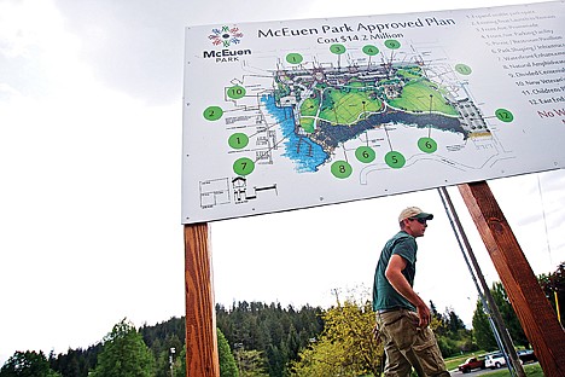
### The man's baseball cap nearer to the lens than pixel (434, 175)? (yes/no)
no

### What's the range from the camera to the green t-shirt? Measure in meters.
2.81

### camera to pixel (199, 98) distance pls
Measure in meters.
2.83

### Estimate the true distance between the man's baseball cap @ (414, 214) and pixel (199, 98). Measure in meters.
1.87

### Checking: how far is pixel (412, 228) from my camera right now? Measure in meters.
2.99

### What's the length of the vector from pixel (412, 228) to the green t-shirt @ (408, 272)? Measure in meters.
0.36

